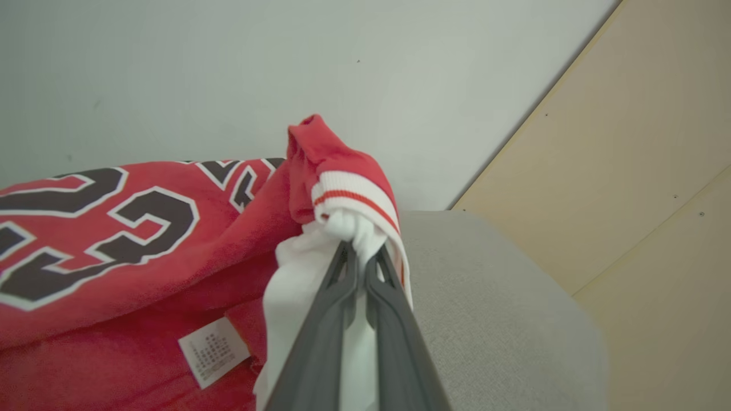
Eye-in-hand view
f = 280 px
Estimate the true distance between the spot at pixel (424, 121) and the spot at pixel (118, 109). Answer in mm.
600
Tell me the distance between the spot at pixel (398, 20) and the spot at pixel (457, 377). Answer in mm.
557
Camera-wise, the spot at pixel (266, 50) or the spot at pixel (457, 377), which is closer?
spot at pixel (457, 377)
